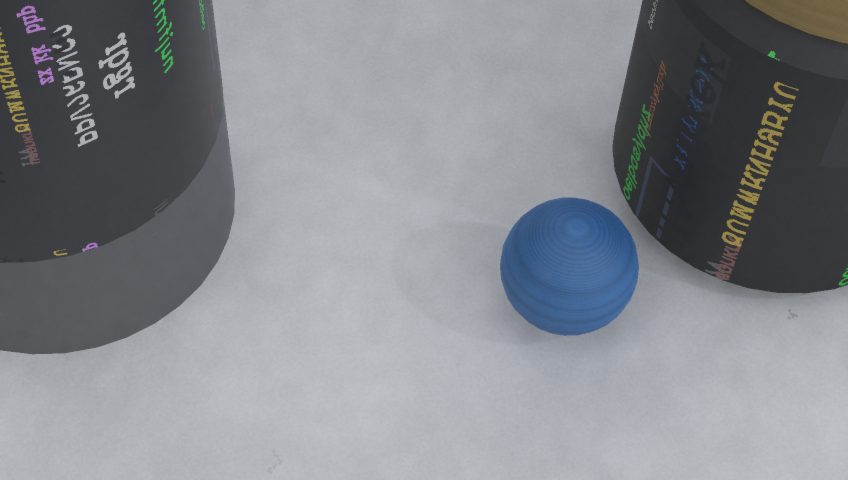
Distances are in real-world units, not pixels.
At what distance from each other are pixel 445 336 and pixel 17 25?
140 mm

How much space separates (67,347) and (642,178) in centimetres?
14.6

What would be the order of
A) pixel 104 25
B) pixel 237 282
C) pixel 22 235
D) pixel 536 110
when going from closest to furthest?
pixel 104 25
pixel 22 235
pixel 237 282
pixel 536 110

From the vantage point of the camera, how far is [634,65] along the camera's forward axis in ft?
1.184

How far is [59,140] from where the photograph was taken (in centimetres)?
29.8

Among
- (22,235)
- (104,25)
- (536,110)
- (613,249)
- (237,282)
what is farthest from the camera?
(536,110)

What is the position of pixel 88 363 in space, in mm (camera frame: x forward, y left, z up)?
(359, 81, -30)

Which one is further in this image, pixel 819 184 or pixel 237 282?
pixel 237 282

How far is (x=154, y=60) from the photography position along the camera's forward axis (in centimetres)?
30.0

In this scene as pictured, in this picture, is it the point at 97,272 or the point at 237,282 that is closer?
the point at 97,272

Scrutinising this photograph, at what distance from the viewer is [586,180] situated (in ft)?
1.296

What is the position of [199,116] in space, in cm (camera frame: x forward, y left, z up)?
(33.1, 5.0, 2.7)

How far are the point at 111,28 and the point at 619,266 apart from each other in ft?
0.428

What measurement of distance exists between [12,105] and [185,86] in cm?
4.3

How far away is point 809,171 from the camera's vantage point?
1.082 feet

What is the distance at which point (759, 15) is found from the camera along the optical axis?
30.8 centimetres

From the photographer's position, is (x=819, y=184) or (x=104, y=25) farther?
(x=819, y=184)

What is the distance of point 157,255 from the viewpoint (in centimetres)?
34.7

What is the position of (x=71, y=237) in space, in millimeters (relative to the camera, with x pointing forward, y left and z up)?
(324, 76, 1)

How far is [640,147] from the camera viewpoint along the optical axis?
1.198 feet

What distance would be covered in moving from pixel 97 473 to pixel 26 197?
7.2cm

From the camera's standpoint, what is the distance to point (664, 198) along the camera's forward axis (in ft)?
1.195

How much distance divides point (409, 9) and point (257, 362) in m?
0.122
